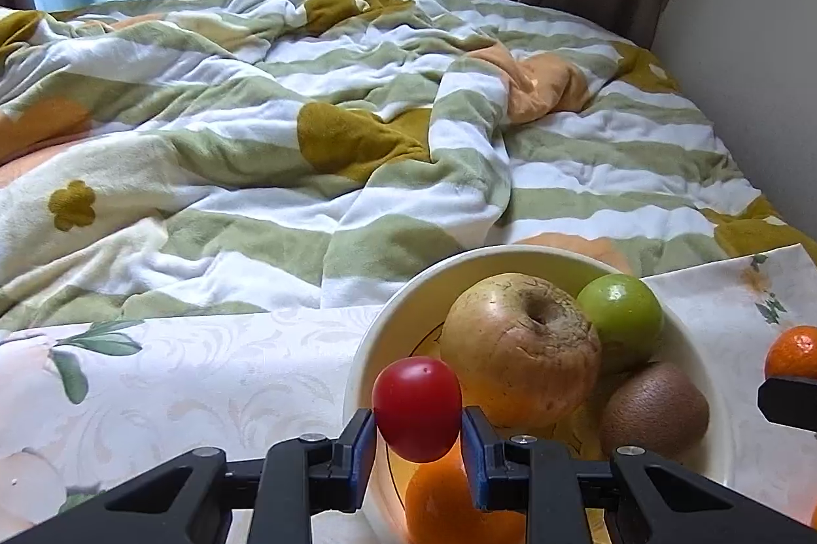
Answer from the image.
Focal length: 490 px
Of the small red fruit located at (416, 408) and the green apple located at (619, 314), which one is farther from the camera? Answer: The green apple
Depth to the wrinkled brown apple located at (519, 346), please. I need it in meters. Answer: 0.186 meters
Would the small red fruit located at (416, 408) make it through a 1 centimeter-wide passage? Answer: Nope
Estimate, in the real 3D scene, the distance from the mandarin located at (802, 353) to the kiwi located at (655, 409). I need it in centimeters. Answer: 7.9 centimeters
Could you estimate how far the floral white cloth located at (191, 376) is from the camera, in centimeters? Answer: 22.8 centimeters
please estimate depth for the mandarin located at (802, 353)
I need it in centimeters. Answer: 13.8 centimeters
